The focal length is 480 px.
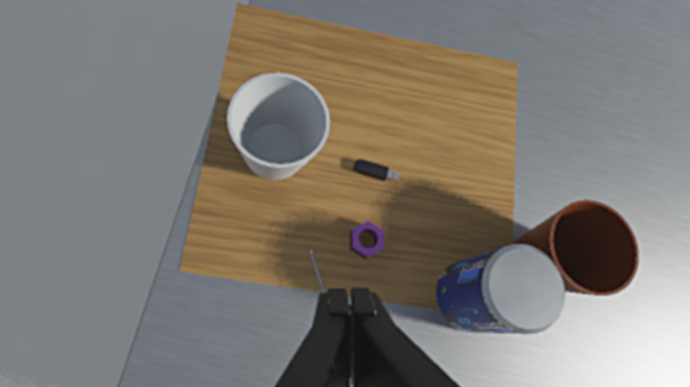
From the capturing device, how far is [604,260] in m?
0.485

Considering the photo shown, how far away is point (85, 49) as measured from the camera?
1269 millimetres

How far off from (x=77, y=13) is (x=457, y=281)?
132.3 cm

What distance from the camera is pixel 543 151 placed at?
573 millimetres

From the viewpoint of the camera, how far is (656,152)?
0.603 m

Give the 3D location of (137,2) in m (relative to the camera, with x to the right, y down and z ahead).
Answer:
(-0.589, -0.540, 1.335)

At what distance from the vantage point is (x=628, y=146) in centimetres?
59.8

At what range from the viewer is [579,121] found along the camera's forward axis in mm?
594

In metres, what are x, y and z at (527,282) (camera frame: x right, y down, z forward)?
(0.150, 0.074, 0.404)

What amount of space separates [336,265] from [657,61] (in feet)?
1.651

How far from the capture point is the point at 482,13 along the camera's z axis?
0.609m

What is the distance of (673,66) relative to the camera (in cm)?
64.5
